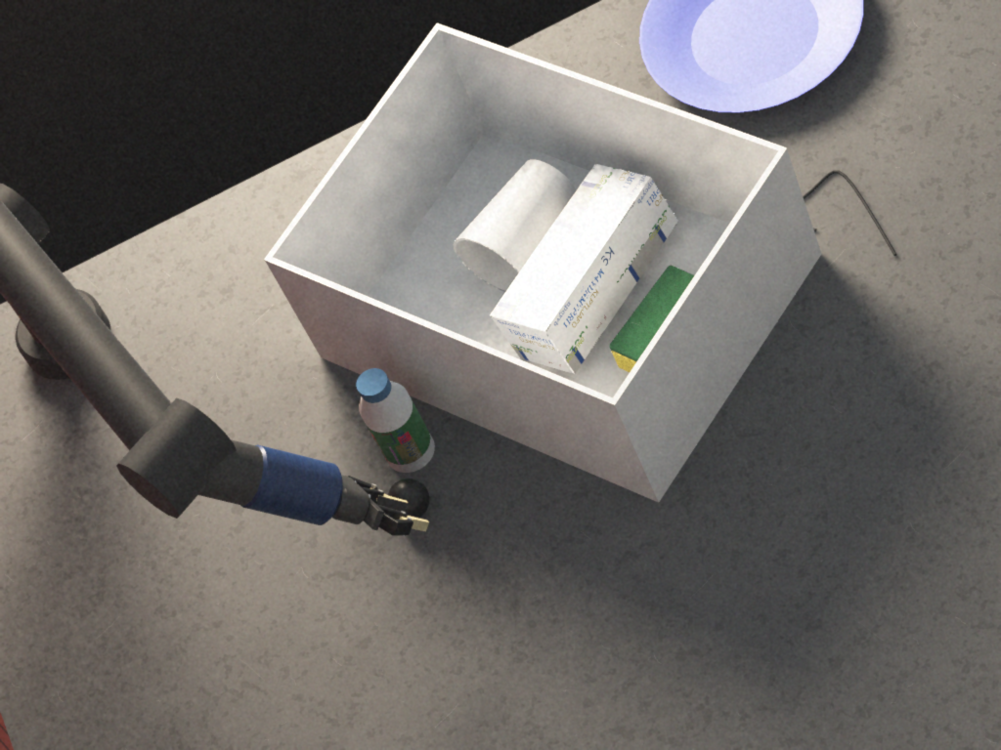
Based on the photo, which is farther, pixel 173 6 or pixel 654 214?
pixel 173 6

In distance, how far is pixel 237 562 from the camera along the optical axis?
307.9cm

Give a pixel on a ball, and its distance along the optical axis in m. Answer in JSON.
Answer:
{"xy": [412, 496], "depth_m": 3.021}

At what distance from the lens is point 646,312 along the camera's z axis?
3057mm

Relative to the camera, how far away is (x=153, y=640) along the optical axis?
3.056 m

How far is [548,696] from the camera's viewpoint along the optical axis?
2.908 meters

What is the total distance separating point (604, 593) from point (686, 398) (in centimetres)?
19.2

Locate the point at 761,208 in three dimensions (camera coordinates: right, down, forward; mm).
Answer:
(236, -151, 2953)

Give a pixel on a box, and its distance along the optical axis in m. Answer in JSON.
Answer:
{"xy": [585, 268], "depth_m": 3.052}

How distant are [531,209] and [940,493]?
496 millimetres

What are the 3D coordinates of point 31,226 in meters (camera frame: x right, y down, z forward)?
(-0.448, -0.142, 3.110)

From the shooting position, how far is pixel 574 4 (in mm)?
3864

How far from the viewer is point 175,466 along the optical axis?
108.41 inches

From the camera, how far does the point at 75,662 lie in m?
3.066

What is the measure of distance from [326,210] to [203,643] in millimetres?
426

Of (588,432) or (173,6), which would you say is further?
(173,6)

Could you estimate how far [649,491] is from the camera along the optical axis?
2.978 metres

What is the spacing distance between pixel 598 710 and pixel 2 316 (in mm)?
821

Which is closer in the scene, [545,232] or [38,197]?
[545,232]
